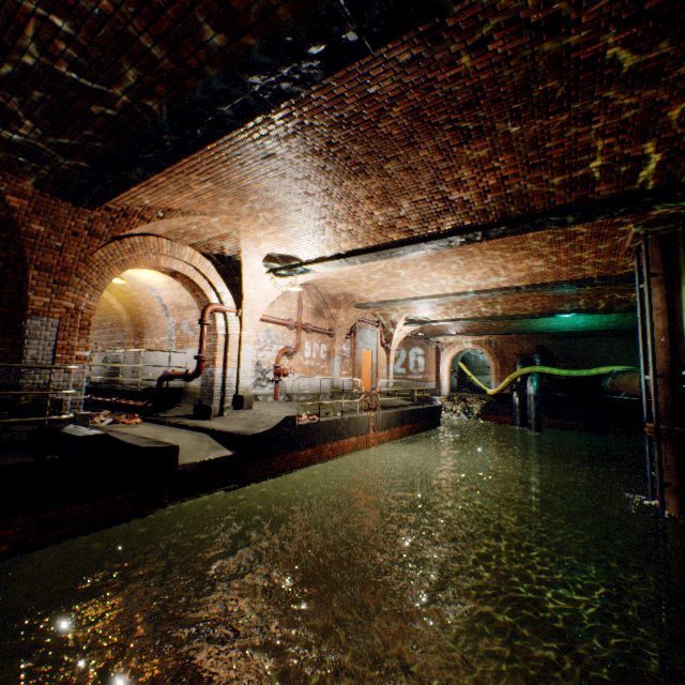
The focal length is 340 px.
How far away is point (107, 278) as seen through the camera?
25.3 ft

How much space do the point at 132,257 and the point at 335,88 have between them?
6.59m

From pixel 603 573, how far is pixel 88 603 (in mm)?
15270

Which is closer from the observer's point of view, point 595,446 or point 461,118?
point 461,118

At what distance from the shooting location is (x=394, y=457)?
47.7ft

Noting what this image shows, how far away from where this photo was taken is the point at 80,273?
282 inches

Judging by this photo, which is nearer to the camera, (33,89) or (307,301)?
(33,89)

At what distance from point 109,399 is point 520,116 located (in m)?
13.9

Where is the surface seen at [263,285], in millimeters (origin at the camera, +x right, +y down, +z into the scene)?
(-2417, -1759, 10523)

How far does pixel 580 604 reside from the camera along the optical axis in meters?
10.5

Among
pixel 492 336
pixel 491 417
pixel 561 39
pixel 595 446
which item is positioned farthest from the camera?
pixel 492 336

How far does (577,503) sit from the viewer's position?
18.5m

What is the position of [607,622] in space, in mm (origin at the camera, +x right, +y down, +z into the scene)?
(7354, 7770, 9508)

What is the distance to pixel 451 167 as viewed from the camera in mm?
5590

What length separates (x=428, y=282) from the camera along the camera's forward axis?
458 inches

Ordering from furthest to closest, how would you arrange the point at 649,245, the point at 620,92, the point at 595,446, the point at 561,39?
the point at 595,446, the point at 649,245, the point at 620,92, the point at 561,39

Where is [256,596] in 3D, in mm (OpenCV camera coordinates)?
(-2030, 5990, 8070)

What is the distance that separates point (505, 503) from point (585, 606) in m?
8.78

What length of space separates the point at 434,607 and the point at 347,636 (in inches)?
118

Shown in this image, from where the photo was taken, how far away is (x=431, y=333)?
22.5m

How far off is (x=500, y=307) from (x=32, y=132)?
602 inches

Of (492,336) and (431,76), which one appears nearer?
(431,76)

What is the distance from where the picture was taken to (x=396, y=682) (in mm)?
7387
